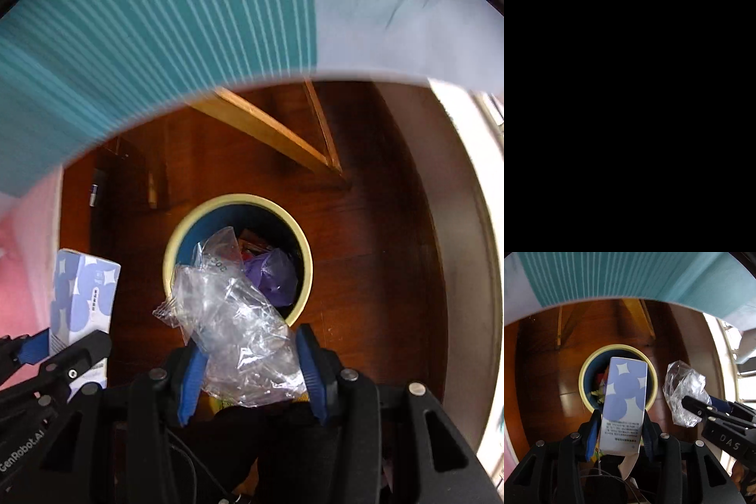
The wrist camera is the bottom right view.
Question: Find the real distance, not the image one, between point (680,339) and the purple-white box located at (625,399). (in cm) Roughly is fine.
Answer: About 69 cm.

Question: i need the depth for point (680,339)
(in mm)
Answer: About 660 mm.

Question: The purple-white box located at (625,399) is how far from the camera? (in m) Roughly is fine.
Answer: About 0.10 m.

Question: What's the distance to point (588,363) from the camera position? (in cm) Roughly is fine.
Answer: About 34 cm.

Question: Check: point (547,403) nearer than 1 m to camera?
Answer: Yep.

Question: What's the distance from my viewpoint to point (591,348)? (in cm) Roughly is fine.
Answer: About 58 cm.

